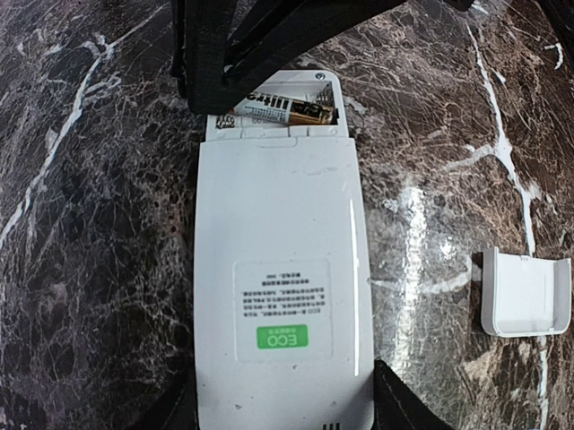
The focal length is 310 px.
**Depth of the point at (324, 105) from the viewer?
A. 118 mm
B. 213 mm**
A.

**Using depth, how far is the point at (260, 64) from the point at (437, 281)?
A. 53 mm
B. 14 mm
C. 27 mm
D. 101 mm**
D.

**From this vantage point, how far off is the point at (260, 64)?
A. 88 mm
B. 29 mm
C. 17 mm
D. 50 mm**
A.

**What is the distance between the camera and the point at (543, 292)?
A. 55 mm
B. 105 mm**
B.

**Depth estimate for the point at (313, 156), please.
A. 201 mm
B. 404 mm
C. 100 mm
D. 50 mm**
C.

